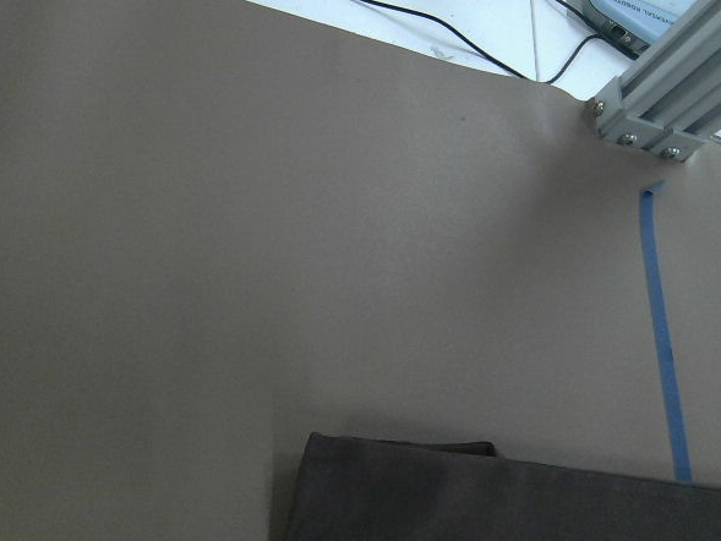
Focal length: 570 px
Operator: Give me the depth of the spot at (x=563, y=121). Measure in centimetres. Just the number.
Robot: 36.1
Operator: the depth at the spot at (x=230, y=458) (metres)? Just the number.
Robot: 0.225
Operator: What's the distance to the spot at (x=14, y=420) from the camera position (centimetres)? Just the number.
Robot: 20.6
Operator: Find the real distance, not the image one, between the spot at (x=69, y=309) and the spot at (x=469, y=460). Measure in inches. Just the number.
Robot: 7.2
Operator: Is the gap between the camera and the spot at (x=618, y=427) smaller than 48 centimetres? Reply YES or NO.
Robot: YES
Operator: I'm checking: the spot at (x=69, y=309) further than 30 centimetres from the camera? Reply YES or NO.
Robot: NO
